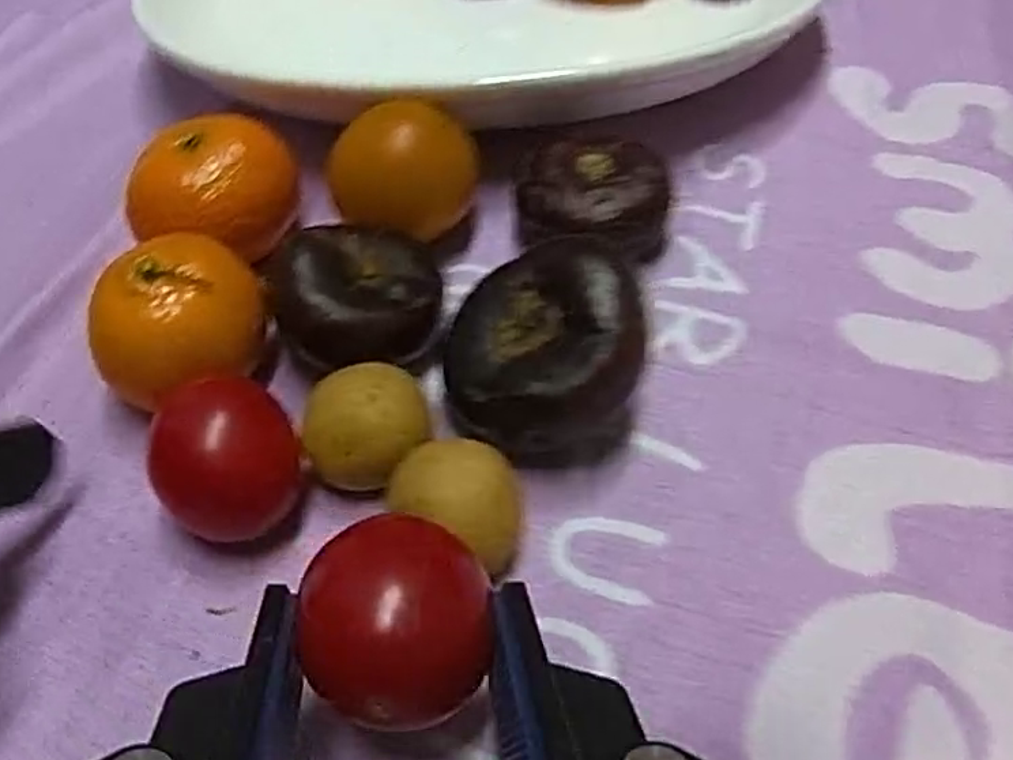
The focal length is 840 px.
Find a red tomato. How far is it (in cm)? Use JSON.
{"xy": [396, 621], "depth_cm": 10.5}
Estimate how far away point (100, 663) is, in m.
0.15
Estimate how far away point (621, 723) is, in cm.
8.5
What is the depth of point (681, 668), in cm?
13.4
